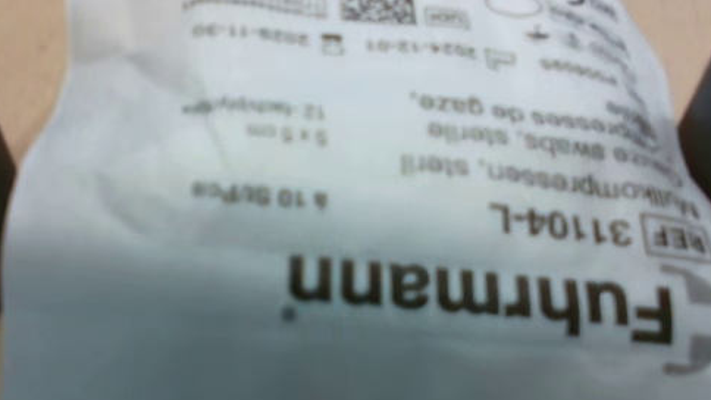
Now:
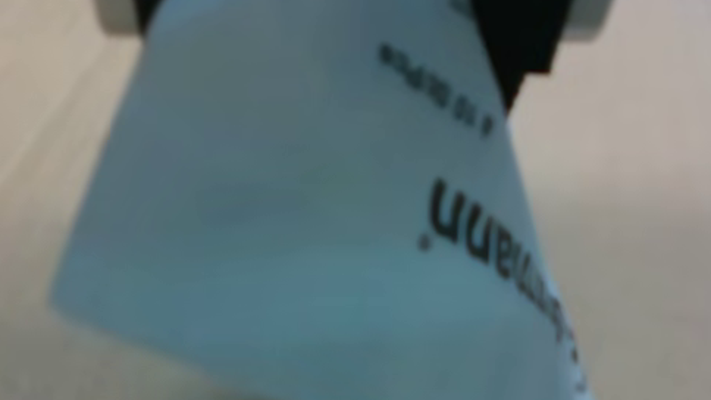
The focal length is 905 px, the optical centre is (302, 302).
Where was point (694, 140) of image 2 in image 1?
out of view
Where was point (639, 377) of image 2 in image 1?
out of view
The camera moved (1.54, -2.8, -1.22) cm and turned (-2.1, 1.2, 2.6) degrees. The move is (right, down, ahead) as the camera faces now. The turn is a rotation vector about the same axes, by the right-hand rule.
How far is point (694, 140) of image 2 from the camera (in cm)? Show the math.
Match in image 1: out of view, so can't triangulate
Depth ≈ 18.9 cm
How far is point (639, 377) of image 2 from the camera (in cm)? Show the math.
Match in image 1: out of view, so can't triangulate
Depth ≈ 14.5 cm
